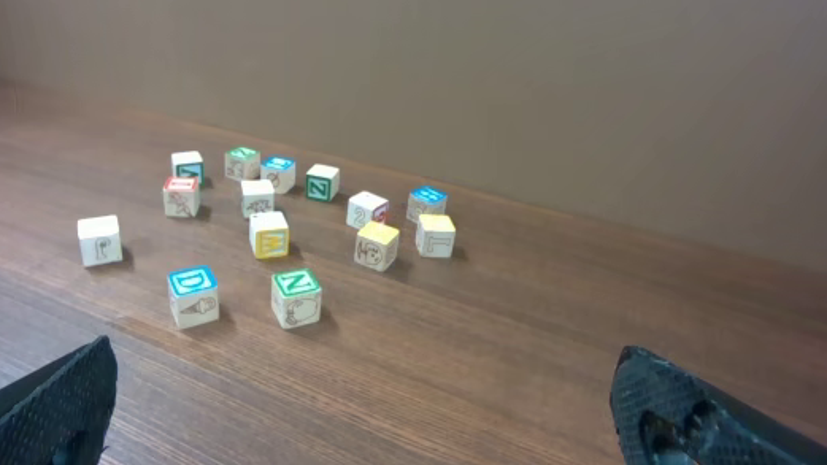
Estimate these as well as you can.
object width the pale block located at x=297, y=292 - 38 millimetres.
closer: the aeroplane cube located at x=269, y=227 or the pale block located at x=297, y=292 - The pale block.
